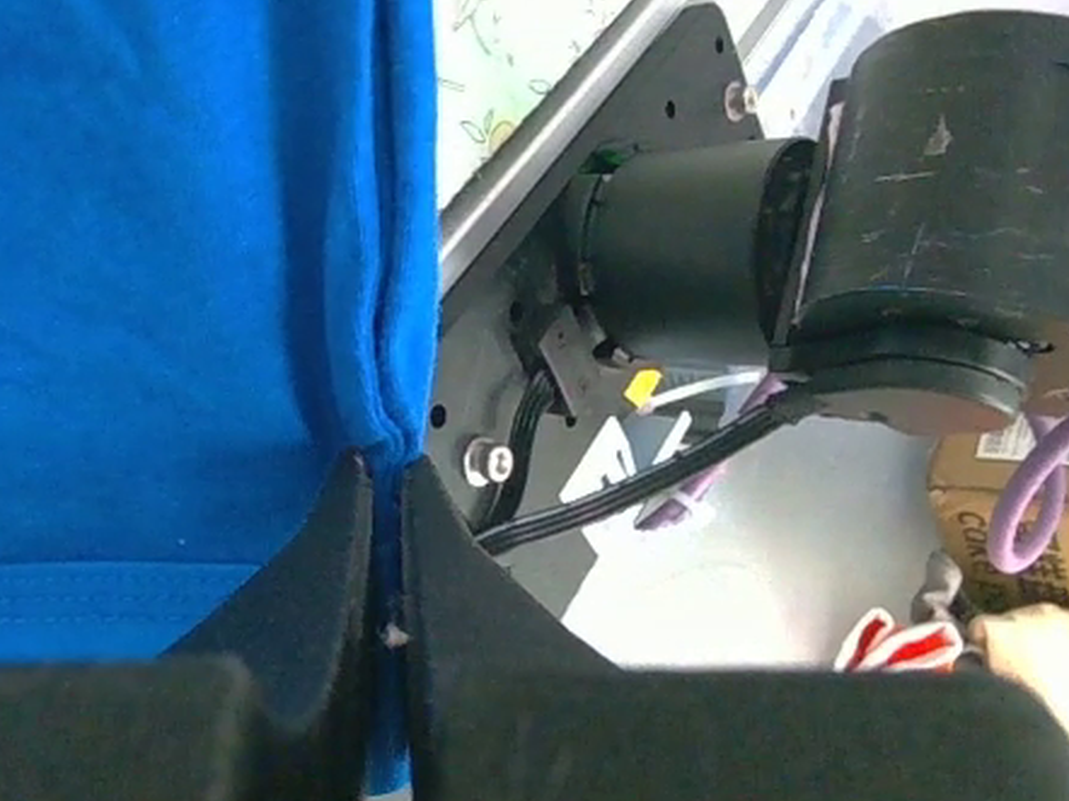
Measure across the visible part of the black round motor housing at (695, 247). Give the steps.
Actual size ~ 5.8 cm
Endpoints: (695, 151), (695, 361)
Apparent size = 361 - 151 = 210 px
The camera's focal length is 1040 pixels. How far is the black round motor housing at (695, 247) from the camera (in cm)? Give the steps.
Depth = focal length * actual size / apparent size = 1040 * 5.8 / 210 = 28.7 cm
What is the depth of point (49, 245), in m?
0.15
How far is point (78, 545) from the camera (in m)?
0.16
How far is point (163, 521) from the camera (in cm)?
16.1
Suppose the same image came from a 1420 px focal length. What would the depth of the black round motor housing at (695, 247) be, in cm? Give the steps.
Depth = focal length * actual size / apparent size = 1420 * 5.8 / 210 = 39.2 cm
